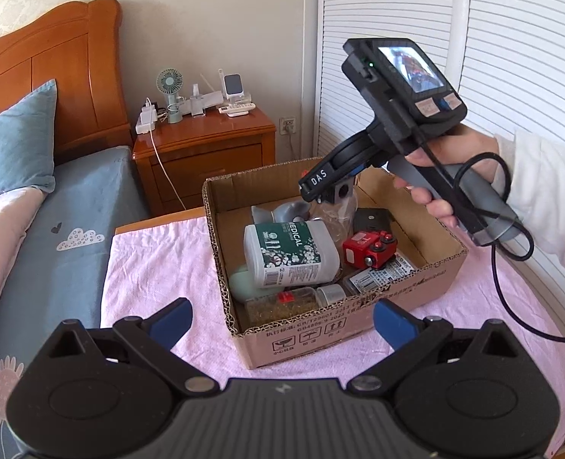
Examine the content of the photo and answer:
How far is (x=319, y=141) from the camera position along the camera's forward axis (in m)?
1.362

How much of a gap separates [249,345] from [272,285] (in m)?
0.066

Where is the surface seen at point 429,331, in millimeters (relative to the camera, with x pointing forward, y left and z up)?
(81, -49, -34)

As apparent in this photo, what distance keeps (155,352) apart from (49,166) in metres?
0.936

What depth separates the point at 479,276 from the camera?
32.5 centimetres

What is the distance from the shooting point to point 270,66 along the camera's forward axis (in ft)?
3.694

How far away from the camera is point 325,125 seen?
1267 millimetres

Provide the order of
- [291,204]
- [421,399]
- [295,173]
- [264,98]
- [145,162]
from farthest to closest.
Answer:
[264,98]
[145,162]
[295,173]
[291,204]
[421,399]

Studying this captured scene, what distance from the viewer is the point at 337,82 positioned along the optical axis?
1056 millimetres

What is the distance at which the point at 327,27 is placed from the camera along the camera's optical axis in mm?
975

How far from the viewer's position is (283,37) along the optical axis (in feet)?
3.448

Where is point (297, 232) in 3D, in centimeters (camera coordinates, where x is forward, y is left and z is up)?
(28.5, -1.5, -0.3)

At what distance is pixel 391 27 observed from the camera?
2.149ft

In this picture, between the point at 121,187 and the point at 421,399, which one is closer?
the point at 421,399

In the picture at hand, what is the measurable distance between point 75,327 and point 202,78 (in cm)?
121.0

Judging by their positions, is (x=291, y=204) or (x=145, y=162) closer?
(x=291, y=204)

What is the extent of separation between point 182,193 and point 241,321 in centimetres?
75.0

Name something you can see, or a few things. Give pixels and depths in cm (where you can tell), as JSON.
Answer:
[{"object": "black block", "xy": [372, 219], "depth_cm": 37.4}, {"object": "white-and-green bottle", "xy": [290, 254], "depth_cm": 26.3}, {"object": "wooden nightstand", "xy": [206, 161], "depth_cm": 88.9}, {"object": "red toy car", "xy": [369, 250], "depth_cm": 29.7}, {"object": "open cardboard box", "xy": [363, 319], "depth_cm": 25.3}, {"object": "blue pillow", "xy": [15, 145]}]
